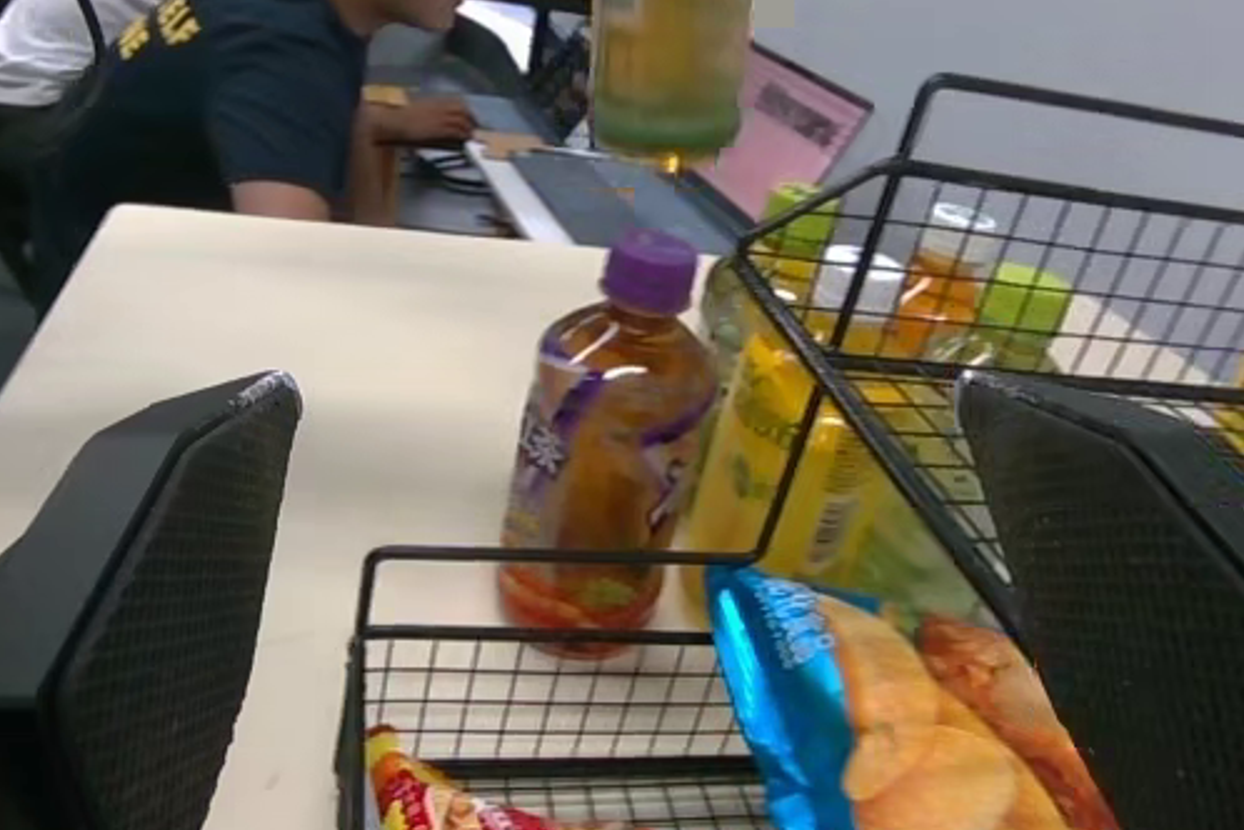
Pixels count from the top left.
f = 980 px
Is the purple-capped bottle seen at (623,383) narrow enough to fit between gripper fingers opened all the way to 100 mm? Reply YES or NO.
YES

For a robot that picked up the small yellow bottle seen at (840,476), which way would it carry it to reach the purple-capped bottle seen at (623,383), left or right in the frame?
Left

